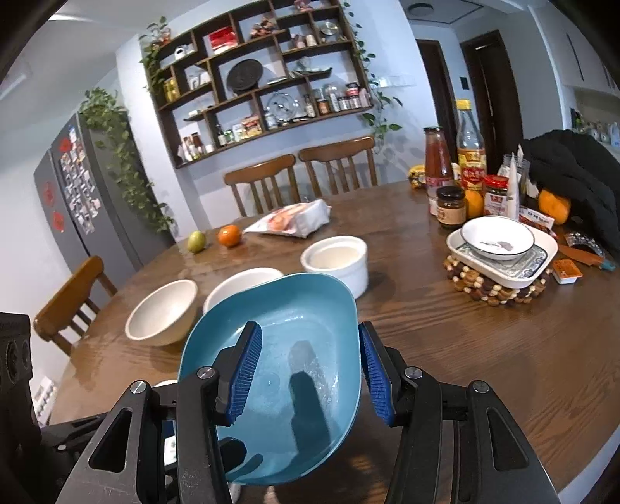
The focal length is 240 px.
> Next: depth of the spot at (x=441, y=80) minus depth of the spot at (x=234, y=333).
A) 3.198 m B) 1.860 m C) 0.629 m D) 1.082 m
B
> What's the distance to the tilted teal plastic plate @ (x=286, y=372) from the camera position?
A) 0.273 m B) 0.142 m
B
> Find the real distance, not the image one, between the tilted teal plastic plate @ (x=286, y=372) and the spot at (x=324, y=118).
A) 0.715 m B) 1.353 m
B
> What's the depth to the spot at (x=304, y=157)?
A) 2.583 m B) 1.242 m
B
> Need to know the nearer one: the spot at (x=324, y=118) or the spot at (x=459, y=409).
A) the spot at (x=459, y=409) B) the spot at (x=324, y=118)
A
